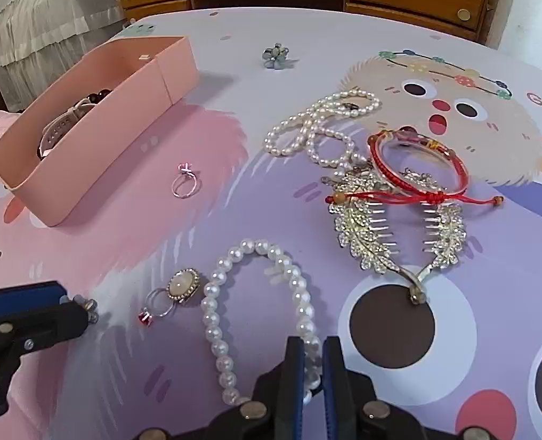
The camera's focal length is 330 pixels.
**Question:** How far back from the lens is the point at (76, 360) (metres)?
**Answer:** roughly 0.144 m

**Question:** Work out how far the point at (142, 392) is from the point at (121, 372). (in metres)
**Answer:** roughly 0.016 m

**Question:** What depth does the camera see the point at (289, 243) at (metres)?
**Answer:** roughly 0.166 m

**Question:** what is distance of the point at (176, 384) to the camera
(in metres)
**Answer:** roughly 0.132 m

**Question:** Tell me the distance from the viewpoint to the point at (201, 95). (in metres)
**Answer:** roughly 0.259 m

